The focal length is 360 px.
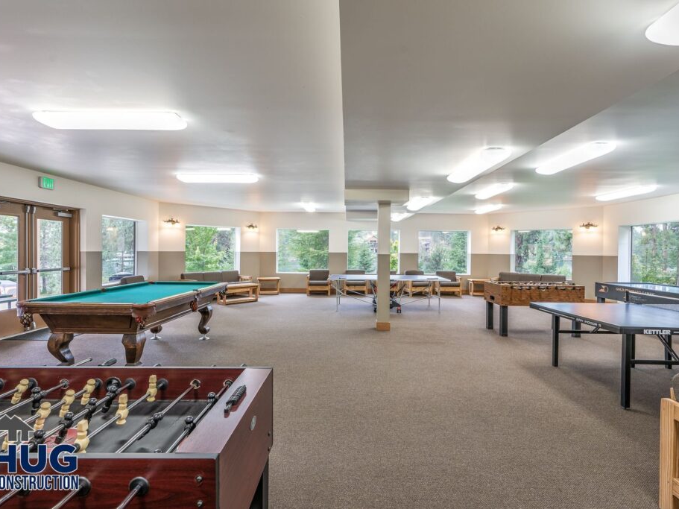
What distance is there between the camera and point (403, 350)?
16.5 ft

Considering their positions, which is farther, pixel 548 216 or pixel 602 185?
pixel 548 216

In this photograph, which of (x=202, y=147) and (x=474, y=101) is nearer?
(x=474, y=101)

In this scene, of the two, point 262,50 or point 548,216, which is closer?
point 262,50

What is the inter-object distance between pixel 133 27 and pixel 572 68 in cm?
263

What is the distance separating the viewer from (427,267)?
40.6ft

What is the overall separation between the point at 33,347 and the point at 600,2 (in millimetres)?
7112

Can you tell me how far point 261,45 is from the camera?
90.1 inches

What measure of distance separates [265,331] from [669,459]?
5.32 m

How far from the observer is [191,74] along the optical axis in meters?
2.68

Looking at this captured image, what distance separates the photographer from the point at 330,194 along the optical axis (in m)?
7.99

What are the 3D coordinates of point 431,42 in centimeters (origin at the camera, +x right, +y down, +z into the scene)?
(49, -112, 188)

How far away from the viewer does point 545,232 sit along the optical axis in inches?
432

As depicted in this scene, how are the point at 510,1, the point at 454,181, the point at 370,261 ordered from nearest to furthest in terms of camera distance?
the point at 510,1 → the point at 454,181 → the point at 370,261

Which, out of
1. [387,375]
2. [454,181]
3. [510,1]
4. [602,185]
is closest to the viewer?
[510,1]

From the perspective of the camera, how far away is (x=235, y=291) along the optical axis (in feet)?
32.0

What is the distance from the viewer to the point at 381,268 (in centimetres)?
652

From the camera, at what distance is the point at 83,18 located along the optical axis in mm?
2053

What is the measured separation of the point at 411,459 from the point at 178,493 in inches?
73.0

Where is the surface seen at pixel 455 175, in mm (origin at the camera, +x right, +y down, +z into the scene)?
(1661, -1130, 5065)

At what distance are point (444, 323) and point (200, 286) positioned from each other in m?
4.58

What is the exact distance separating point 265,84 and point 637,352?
5763mm

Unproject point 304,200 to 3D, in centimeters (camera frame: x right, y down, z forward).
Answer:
(-86, -136, 893)
